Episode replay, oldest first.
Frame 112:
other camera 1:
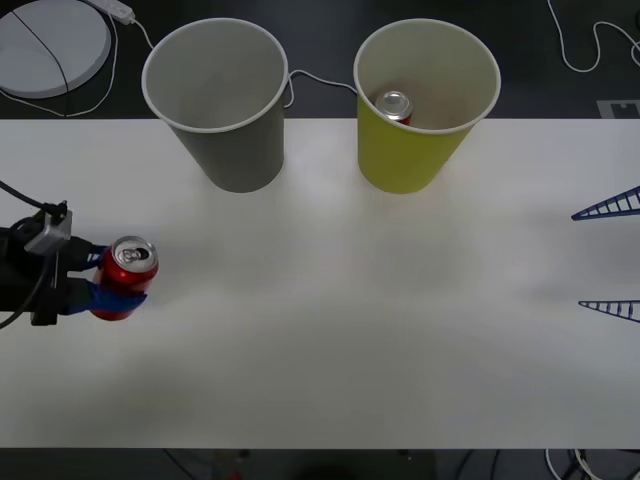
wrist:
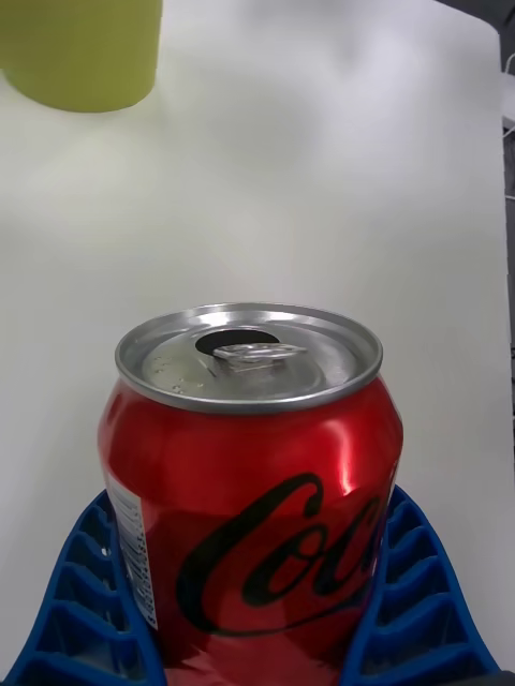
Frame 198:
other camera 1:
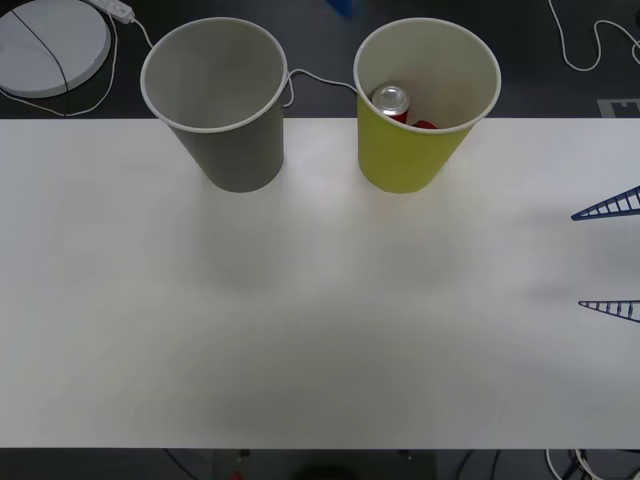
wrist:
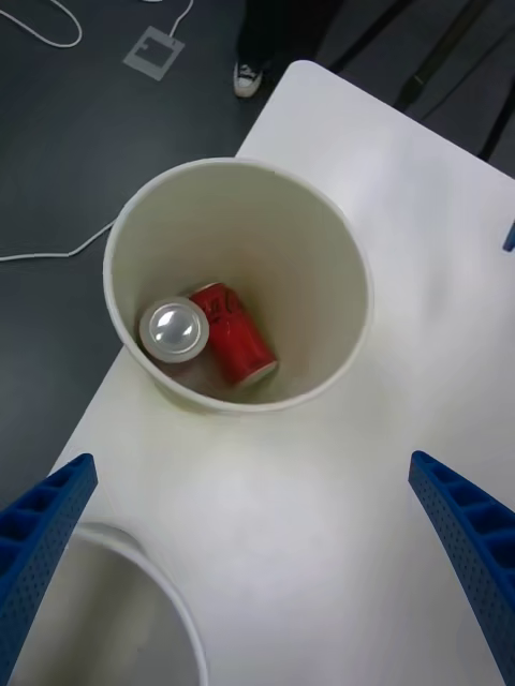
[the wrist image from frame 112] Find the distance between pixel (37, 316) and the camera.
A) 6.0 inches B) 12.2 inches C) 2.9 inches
B
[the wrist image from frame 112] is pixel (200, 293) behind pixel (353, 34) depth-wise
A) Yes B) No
B
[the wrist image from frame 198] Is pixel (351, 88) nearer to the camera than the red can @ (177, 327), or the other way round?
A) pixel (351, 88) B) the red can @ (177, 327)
B
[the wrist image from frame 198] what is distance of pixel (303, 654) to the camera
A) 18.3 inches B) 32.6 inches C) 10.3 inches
A
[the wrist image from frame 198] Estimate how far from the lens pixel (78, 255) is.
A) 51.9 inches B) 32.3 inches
A
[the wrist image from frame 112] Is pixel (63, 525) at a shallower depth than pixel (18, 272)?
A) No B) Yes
B
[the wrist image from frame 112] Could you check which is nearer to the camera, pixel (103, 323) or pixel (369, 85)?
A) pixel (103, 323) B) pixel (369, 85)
A
